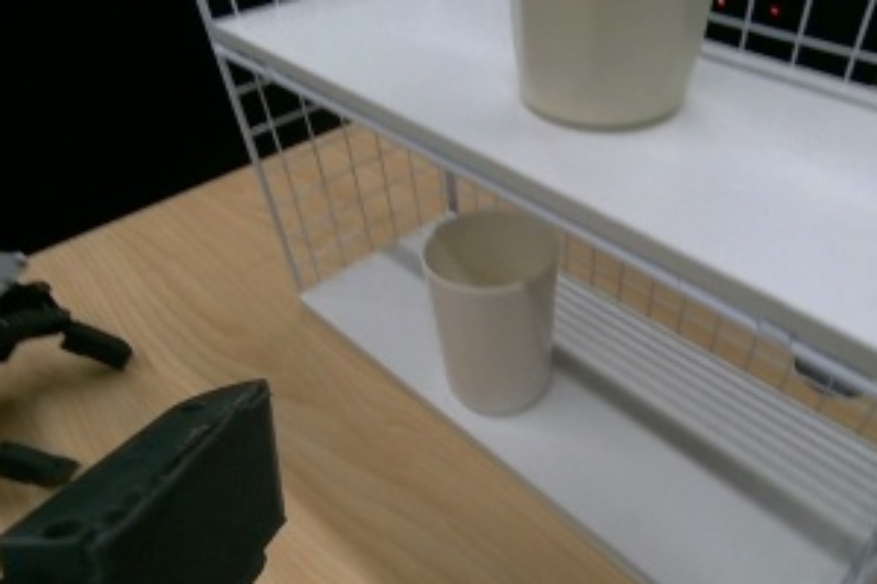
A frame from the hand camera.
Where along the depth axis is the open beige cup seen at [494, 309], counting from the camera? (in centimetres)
Roughly 31.8 centimetres from the viewpoint.
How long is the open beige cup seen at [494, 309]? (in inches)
4.7 inches or so.
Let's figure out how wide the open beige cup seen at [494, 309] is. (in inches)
I'd say 2.6 inches.
